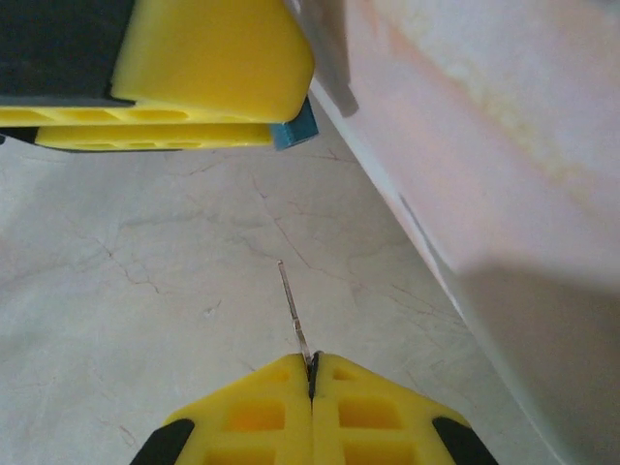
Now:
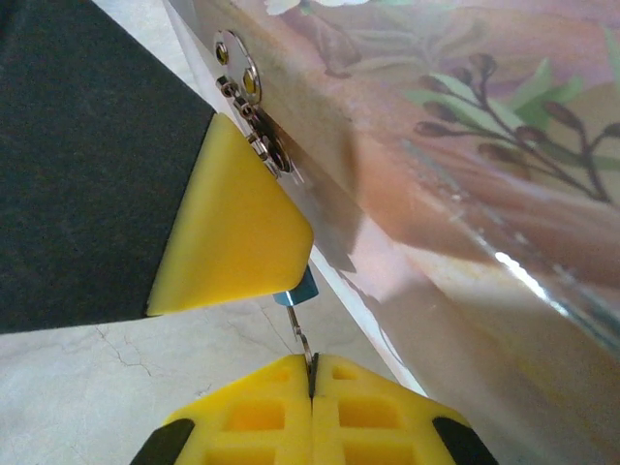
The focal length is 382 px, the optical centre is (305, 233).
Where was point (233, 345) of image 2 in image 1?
[245, 260]
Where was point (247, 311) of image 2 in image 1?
[259, 223]
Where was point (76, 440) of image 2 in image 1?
[89, 355]
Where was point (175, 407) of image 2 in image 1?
[185, 324]
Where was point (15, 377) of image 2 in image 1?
[30, 296]
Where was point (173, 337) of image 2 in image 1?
[181, 253]
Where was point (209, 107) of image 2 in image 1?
out of view
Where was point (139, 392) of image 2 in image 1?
[149, 310]
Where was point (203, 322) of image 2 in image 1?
[212, 236]
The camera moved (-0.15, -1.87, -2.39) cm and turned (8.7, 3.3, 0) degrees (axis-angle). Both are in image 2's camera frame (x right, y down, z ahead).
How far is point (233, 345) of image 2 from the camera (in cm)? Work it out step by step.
Match in image 1: (245, 260)
Lens distortion: small
Corrected for the turn = (245, 260) rotated by (-8.7, -3.3, 0) degrees = (221, 320)
Disparity in y = 320 − 345 = -25 px
Pixels from centre = 320 − 233 = 87 px
Depth = (focal length × move down − pixels from centre × move ahead) / disparity = (382 × (-1.87) − 87 × (-2.39)) / (-25) = (-714.34 − (-207.93)) / (-25) = -506.41 / (-25) = 20.3 cm
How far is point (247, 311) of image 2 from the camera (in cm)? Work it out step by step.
Match in image 1: (259, 223)
Lens distortion: small
Corrected for the turn = (259, 223) rotated by (-8.7, -3.3, 0) degrees = (236, 281)
Disparity in y = 281 − 311 = -30 px
Pixels from centre = 281 − 233 = 48 px
Depth = (focal length × move down − pixels from centre × move ahead) / disparity = (382 × (-1.87) − 48 × (-2.39)) / (-30) = (-714.34 − (-114.72)) / (-30) = -599.62 / (-30) = 20.0 cm
